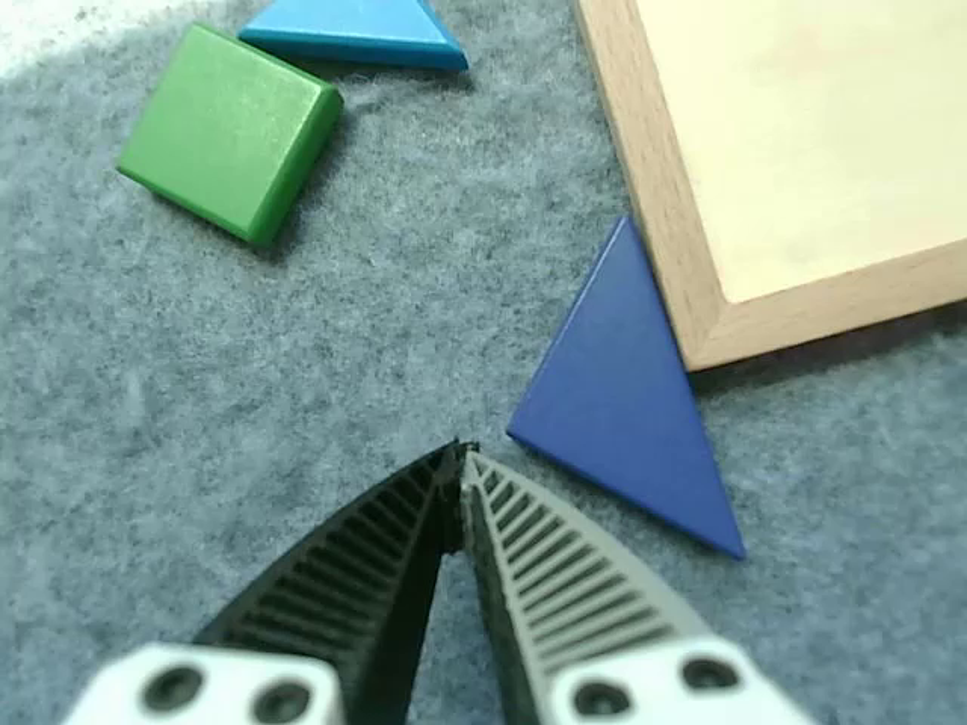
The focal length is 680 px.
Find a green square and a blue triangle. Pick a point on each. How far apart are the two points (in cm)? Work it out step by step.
Green square: at (233, 129), depth ≈ 13.6 cm
Blue triangle: at (609, 411), depth ≈ 12.4 cm
Gap in the image plane ≈ 9.1 cm
Depth gap = 13.6 − 12.4 = 1.2 cm
Total distance = √(gap in the image plane² + depth gap²) = √(9.1² + 1.2²) = 9.2 cm
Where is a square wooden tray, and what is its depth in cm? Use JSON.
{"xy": [790, 132], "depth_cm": 12.8}
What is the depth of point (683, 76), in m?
0.132
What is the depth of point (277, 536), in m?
0.140
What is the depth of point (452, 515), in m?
0.119
